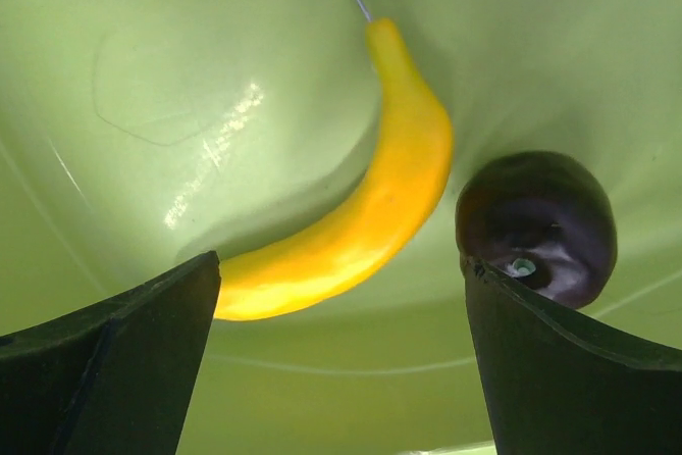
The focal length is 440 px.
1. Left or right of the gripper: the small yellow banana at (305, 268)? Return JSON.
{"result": "left"}
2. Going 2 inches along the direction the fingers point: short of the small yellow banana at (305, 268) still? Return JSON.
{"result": false}
